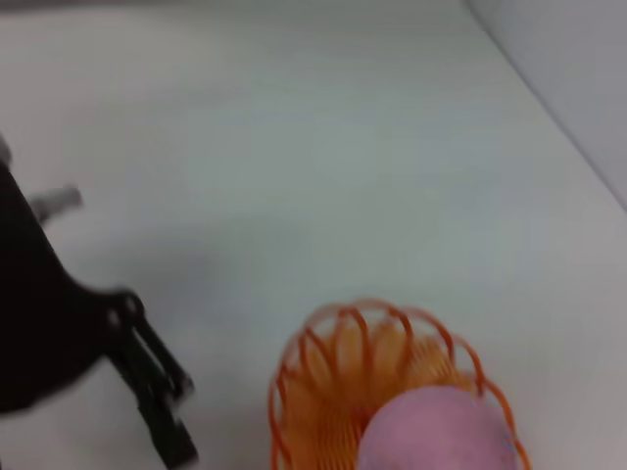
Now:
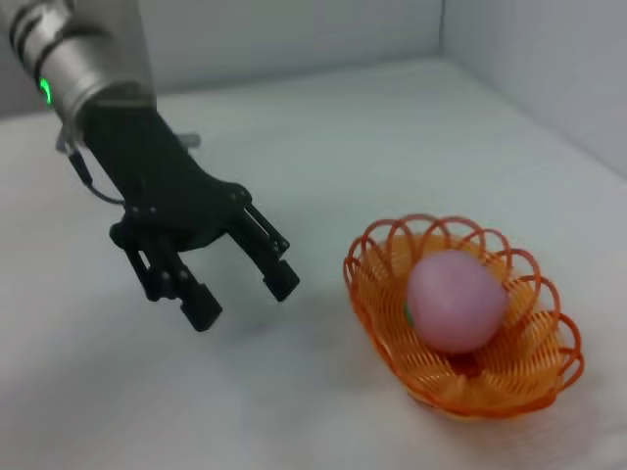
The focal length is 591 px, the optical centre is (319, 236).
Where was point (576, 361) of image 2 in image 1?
out of view
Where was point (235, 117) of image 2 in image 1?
[169, 40]
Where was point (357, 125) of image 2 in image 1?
[321, 72]
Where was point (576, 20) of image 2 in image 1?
out of view
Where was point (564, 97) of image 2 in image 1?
[582, 78]
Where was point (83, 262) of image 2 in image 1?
out of view
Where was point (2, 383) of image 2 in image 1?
out of view
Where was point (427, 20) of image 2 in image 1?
out of view
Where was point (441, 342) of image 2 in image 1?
out of view
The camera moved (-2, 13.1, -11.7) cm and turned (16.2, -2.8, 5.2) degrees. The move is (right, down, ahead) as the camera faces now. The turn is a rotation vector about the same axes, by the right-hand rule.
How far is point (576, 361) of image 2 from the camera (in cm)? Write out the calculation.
Match in image 1: out of view, so can't triangulate
Depth ≈ 37.7 cm
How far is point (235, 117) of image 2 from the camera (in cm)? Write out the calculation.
Match in image 1: (169, 40)
Lens distortion: small
Corrected for the turn = (169, 40) rotated by (-16.2, 2.8, -5.2) degrees = (197, 227)
Shift in y = 227 - 117 = 110 px
Pixels from centre = 227 - 236 = -9 px
Depth = (focal length · move down - pixels from centre · move ahead) / shift = (591 · 13.1 - (-9) · (-11.7)) / 110 = (7742.1 - 105.3) / 110 = 7636.8 / 110 = 69.4 cm
